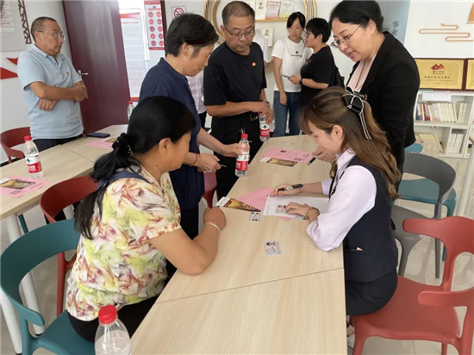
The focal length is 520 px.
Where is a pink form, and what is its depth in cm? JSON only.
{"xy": [258, 199], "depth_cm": 215.9}
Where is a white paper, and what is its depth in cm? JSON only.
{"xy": [285, 200], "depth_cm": 215.0}
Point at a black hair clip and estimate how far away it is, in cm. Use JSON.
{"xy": [357, 107], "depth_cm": 179.4}
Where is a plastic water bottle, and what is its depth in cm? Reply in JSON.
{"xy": [243, 157], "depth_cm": 233.4}
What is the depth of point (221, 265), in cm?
172.0
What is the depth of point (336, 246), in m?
1.784
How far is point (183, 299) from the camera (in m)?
1.582
